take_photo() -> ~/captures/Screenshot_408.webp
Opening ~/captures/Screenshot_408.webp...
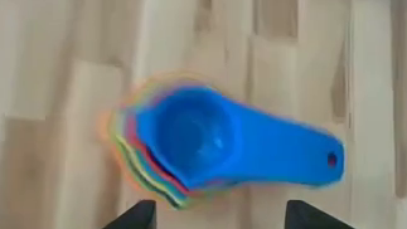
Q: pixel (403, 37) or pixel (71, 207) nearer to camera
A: Pixel (71, 207)
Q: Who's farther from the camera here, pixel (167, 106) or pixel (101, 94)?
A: Pixel (101, 94)
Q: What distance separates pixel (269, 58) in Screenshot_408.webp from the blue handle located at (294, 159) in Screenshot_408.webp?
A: 11.7 cm
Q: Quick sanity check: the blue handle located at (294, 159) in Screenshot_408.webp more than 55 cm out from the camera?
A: Nope
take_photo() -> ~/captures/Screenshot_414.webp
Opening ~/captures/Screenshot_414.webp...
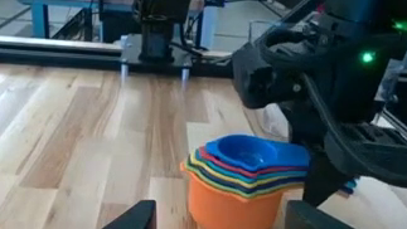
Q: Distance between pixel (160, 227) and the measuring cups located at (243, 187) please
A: 9.0 cm
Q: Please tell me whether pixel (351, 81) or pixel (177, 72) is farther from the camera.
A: Pixel (177, 72)
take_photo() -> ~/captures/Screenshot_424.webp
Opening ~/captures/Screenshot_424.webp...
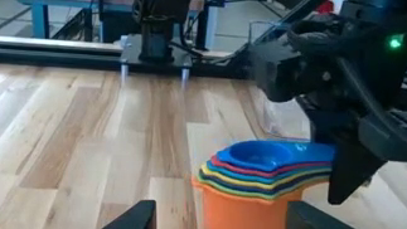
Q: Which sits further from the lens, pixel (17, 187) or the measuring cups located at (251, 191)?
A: Pixel (17, 187)
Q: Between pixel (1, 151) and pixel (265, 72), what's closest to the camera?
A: Pixel (265, 72)
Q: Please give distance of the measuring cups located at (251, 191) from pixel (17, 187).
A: 23.1 cm
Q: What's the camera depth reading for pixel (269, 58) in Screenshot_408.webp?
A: 34.5 cm
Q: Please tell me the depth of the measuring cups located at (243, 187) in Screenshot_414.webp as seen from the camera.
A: 31.5 cm
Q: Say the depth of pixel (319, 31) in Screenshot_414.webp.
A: 29.8 cm
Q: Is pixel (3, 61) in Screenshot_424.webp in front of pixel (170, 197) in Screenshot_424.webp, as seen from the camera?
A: Nope
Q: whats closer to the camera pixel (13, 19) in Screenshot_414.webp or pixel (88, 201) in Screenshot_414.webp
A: Pixel (88, 201) in Screenshot_414.webp
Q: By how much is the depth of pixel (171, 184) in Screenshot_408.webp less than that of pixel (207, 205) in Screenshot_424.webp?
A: 10.5 cm
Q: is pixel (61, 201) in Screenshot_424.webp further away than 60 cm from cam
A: Nope
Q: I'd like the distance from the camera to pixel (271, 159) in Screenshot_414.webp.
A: 33.2 cm
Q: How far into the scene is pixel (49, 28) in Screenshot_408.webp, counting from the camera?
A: 31.4 cm
